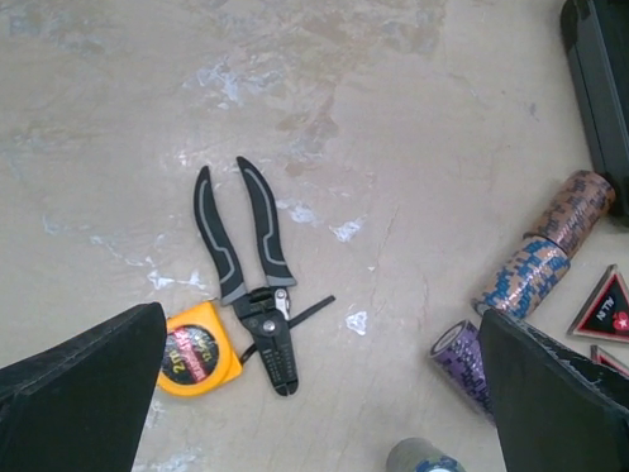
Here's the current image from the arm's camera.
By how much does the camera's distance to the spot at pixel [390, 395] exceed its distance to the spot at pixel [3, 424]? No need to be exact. about 32 centimetres
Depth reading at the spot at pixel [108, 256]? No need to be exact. about 40 centimetres
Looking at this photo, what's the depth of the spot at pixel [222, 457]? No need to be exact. about 39 centimetres
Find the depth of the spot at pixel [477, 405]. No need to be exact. about 38 centimetres
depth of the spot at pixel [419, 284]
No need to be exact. about 42 centimetres
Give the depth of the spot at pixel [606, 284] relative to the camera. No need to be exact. about 42 centimetres
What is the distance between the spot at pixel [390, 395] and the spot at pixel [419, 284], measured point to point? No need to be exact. about 9 centimetres
